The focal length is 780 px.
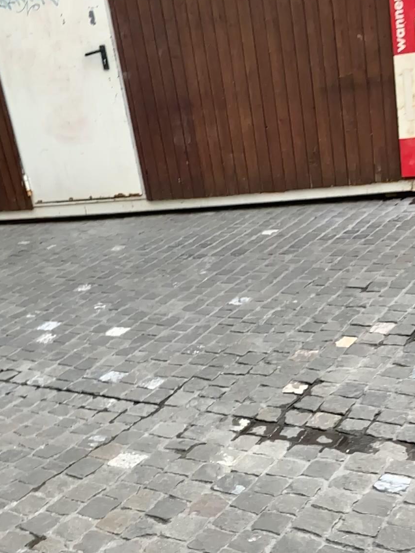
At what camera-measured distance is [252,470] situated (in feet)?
7.78

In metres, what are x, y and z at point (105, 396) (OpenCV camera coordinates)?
(-0.40, 0.48, 3.08)

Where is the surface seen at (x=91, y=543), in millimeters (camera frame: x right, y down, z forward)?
(-316, 726, 2087)

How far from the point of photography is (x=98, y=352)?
3.57 metres

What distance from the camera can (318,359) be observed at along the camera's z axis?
3.09 metres

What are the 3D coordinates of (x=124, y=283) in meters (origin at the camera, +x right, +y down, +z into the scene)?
(-0.48, 0.04, 4.51)

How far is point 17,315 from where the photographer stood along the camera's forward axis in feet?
14.0

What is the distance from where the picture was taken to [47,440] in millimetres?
2769

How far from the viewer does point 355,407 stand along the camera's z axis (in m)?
2.67

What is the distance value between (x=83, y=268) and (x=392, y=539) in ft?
10.8

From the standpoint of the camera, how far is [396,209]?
4968 mm

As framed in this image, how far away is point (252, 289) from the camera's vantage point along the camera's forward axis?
159 inches

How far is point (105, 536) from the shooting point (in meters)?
2.12
